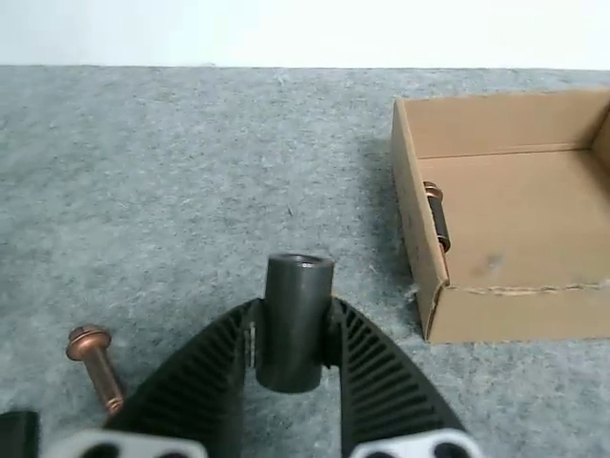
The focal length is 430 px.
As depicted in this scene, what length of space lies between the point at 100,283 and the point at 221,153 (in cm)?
13.7

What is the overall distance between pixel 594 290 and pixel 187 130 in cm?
31.4

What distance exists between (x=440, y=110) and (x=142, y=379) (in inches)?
9.36

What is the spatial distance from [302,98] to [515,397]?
0.976 ft

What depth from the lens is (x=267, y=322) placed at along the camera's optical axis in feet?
0.389

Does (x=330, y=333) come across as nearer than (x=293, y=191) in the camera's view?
Yes

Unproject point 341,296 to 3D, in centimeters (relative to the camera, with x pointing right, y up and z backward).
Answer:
(1.4, -3.7, -23.7)

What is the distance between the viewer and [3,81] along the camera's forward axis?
1.500 ft

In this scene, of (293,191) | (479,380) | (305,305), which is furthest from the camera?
(293,191)

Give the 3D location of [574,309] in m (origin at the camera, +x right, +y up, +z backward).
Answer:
(0.114, -0.035, -0.191)

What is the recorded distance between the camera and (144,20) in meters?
0.429

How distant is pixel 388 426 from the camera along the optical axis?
81 millimetres

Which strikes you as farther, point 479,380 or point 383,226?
point 383,226

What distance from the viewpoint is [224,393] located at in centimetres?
8.9

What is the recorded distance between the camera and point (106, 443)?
0.225 ft

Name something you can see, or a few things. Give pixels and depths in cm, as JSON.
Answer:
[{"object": "sleeve", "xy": [296, 320], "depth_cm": 11.4}]

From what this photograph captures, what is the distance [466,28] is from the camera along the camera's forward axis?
0.395 meters

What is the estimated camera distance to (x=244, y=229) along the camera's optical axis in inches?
10.97
